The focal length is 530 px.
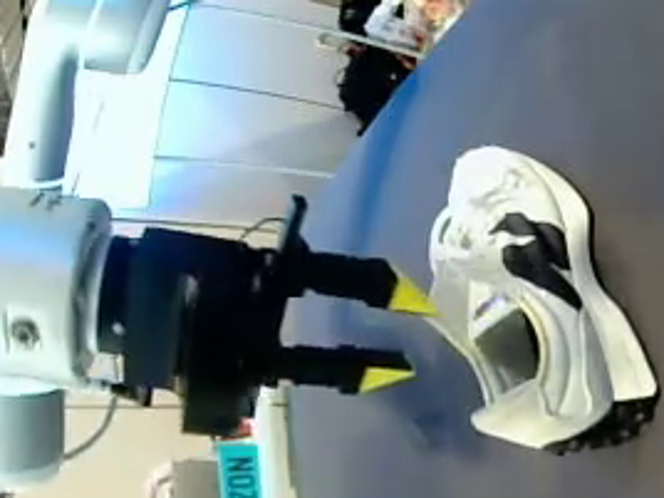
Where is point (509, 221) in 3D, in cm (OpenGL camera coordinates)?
(13.3, 2.2, -38.3)

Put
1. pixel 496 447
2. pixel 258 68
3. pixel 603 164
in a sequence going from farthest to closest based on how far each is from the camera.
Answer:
pixel 258 68 > pixel 496 447 > pixel 603 164

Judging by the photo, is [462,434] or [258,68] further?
[258,68]

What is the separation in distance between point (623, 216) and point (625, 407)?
144 mm

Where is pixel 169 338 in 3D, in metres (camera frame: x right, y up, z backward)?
(-0.081, -0.039, -0.247)

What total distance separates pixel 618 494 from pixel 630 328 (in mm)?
127

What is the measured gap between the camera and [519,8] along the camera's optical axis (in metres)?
0.52

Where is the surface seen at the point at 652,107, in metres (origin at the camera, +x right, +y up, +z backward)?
(0.228, 0.118, -0.332)

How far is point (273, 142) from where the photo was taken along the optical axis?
2.73 m

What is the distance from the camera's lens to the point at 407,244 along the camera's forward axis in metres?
0.69

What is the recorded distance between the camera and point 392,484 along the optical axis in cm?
66.6

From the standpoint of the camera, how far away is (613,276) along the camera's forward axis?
0.35 metres

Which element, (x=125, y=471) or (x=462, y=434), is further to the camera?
(x=125, y=471)

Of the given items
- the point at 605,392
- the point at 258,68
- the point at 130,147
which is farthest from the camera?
the point at 258,68

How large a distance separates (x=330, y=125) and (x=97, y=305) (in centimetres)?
273.1

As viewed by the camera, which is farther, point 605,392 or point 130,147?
point 130,147

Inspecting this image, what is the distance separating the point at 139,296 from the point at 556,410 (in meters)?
0.25

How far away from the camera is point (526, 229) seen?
1.218 ft

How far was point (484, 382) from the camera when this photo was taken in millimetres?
348

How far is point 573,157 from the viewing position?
0.41 meters

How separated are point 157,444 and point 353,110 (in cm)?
195.6

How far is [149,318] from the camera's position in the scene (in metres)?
0.24

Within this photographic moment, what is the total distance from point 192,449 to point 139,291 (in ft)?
7.61
